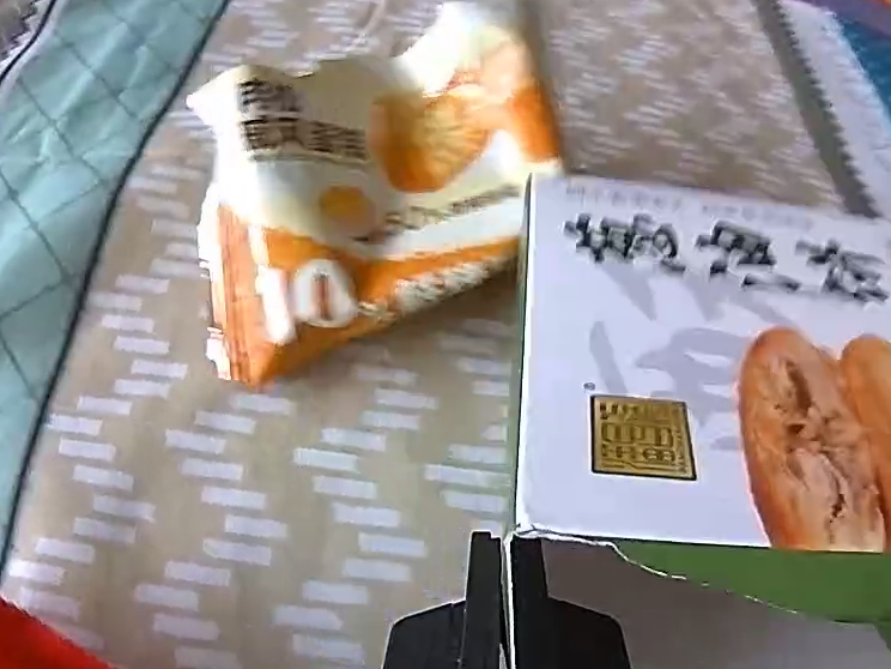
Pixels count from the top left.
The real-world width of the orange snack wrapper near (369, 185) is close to 4 inches.
